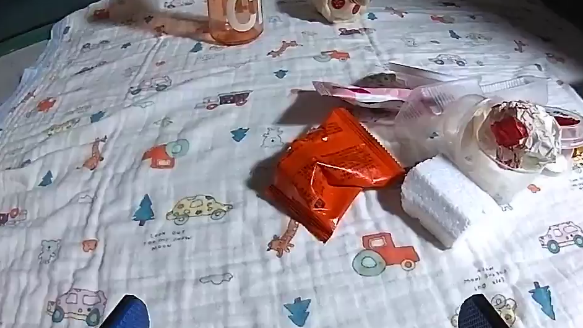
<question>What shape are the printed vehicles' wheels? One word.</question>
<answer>Round</answer>
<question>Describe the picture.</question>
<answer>A white cloth printed with vehicles, animals and trees holds an orange wrapper, a white block, a pink packet, clear plastic and foil-wrapped items.</answer>
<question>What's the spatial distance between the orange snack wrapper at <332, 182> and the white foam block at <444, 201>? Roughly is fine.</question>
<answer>8cm.</answer>
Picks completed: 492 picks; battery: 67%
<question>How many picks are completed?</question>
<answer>492 picks have been completed.</answer>
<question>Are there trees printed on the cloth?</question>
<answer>Yes, small blue trees are printed on the cloth.</answer>
